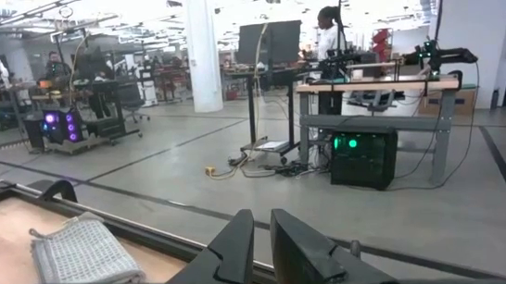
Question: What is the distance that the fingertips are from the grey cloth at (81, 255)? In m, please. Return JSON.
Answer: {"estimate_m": 0.366}

